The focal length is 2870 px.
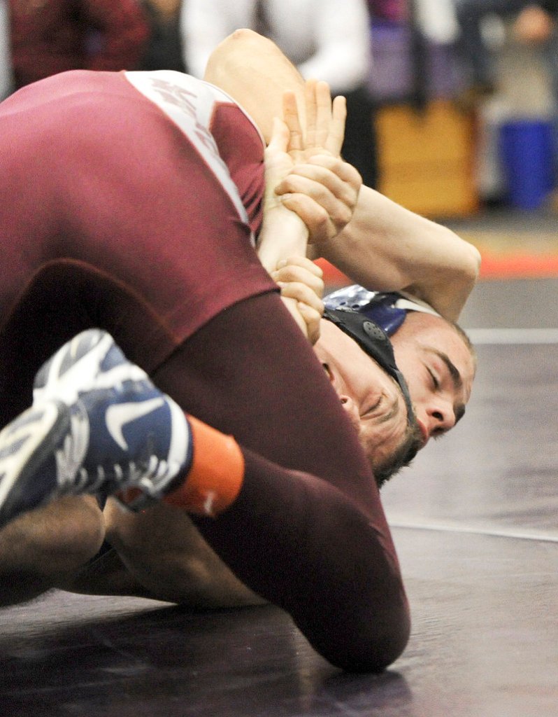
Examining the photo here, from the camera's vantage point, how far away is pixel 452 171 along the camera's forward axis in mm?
15156

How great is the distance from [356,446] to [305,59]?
17.3 ft

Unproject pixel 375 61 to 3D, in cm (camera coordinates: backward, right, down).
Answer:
(-1309, 44, -135)

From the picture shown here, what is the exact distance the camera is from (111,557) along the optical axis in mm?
3828

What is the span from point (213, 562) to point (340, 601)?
28.6 inches

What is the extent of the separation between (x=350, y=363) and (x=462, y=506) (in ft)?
2.77

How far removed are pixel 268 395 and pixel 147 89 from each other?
55cm

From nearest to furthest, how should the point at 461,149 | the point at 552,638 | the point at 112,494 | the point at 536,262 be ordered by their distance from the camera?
the point at 112,494, the point at 552,638, the point at 536,262, the point at 461,149

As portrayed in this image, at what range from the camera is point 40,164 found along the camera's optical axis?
3.14 metres

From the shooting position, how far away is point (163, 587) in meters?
3.78

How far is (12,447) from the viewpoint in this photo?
2.51 m

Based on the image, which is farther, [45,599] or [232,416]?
[45,599]

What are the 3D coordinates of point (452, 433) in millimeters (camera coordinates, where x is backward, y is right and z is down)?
(-6250, 377, 164)

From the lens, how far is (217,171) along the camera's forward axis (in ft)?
10.8

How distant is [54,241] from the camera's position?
303cm

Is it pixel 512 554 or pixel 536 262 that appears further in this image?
pixel 536 262

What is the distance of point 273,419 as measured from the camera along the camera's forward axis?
10.1 ft

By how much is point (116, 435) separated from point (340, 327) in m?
1.67

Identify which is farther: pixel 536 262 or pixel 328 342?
pixel 536 262

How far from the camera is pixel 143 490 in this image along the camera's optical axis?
2.66 meters

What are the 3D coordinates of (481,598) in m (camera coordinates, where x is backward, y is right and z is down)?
(-3.76, 0.27, 0.31)

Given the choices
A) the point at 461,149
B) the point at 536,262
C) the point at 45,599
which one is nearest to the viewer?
the point at 45,599

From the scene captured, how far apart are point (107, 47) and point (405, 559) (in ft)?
13.0
